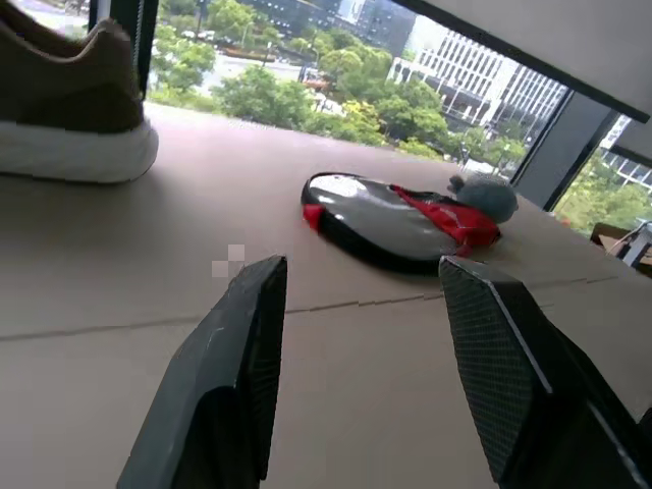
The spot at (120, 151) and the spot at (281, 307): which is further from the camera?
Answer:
The spot at (120, 151)
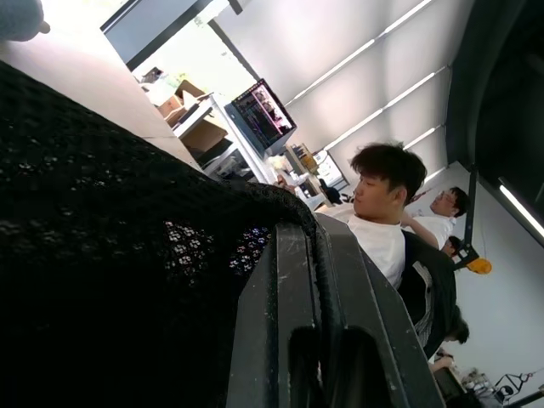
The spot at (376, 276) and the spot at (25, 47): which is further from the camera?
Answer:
The spot at (25, 47)
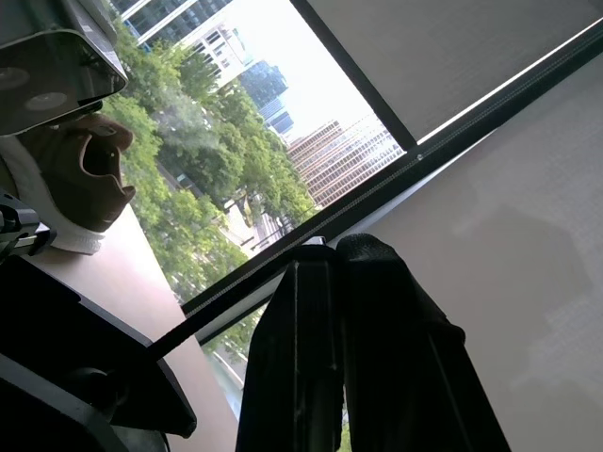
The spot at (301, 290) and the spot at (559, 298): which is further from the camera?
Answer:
The spot at (559, 298)
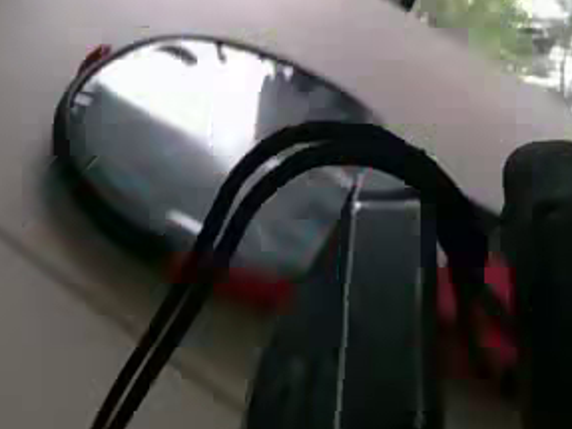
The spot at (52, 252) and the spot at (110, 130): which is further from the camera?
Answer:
The spot at (110, 130)
